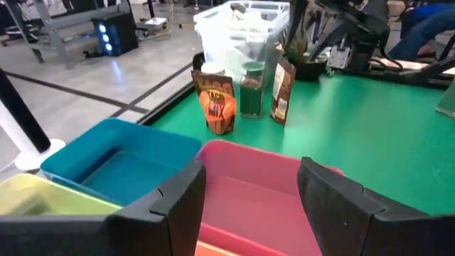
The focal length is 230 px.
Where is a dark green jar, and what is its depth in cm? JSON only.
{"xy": [252, 82], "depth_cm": 43.6}
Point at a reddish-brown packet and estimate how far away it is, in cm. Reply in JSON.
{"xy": [214, 85], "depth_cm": 39.7}
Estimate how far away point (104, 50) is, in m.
3.084
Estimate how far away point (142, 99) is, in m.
2.204
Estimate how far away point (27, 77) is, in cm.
262.6
